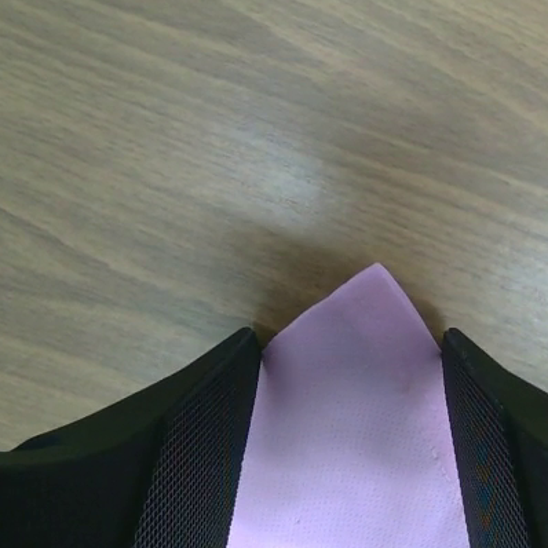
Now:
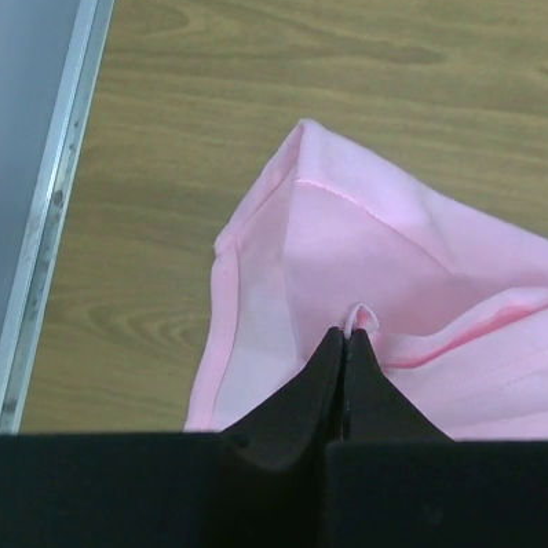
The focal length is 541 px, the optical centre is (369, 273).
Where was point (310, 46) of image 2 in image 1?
[59, 279]
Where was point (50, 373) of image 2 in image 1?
out of view
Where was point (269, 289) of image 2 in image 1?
out of view
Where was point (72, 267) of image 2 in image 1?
out of view
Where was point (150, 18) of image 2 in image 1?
out of view
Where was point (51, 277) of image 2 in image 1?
out of view
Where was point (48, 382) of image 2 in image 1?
out of view
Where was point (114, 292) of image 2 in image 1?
out of view
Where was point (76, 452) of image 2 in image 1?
on the gripper
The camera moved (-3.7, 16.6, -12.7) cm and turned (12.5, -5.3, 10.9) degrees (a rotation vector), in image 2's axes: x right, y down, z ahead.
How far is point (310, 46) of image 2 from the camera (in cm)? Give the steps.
In image 1: (59, 279)
Lens distortion: small
Without the rotation = (59, 279) rotated by (-12.5, 5.3, -10.9) degrees = (130, 450)
Parallax in y = 450 − 46 = 404 px
Pixels from centre = 450 − 273 = 177 px
Depth = (focal length × move down − pixels from centre × move ahead) / parallax = (541 × 16.6 − 177 × (-12.7)) / 404 = (8980.6 − (-2247.9)) / 404 = 11228.5 / 404 = 27.8 cm
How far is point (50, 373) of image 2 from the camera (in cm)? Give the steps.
In image 1: out of view, so can't triangulate
Estimated depth ≈ 28.3 cm
